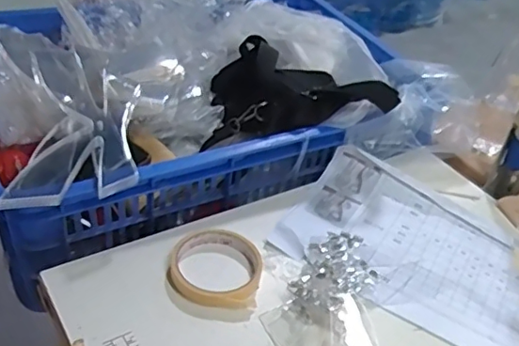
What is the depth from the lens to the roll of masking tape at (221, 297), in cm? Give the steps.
Opposite edges: (167, 269), (262, 269)
True span parallel to the image plane ≈ 9.4 cm
Span in the image = 262 − 167 = 95 px
Focal length ≈ 560 px
Depth = focal length × true span / span in the image = 560 × 9.4 / 95 = 55.4 cm
